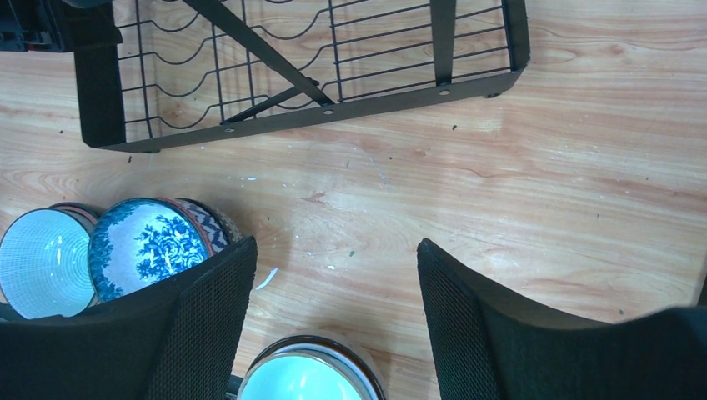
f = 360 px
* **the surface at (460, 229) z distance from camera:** 329 mm
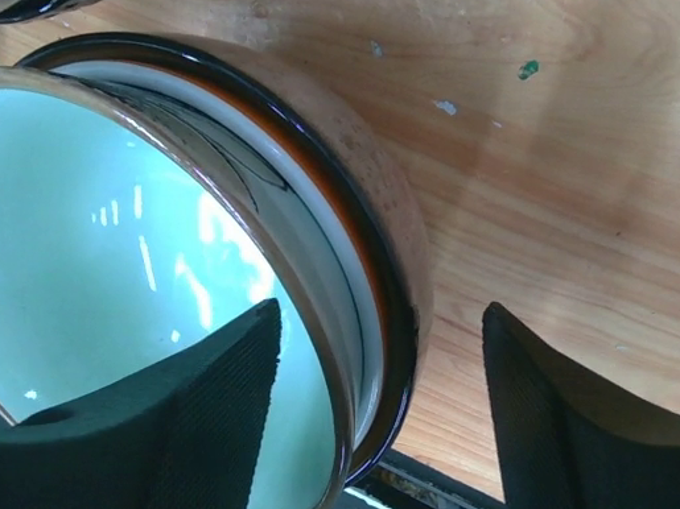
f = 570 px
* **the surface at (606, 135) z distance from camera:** 145 mm
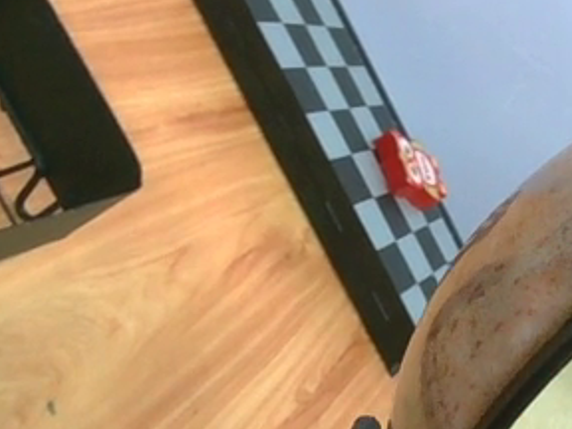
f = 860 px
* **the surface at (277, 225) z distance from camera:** 596 mm
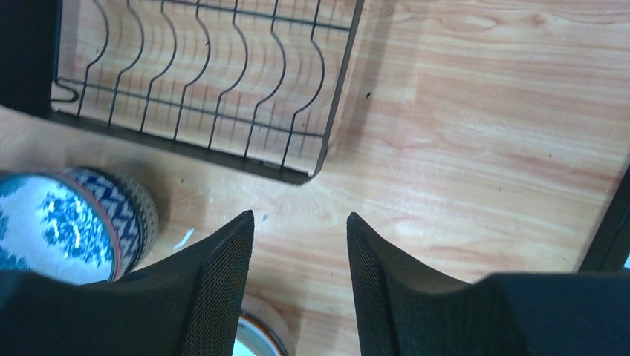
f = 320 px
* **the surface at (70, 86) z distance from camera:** 338 mm
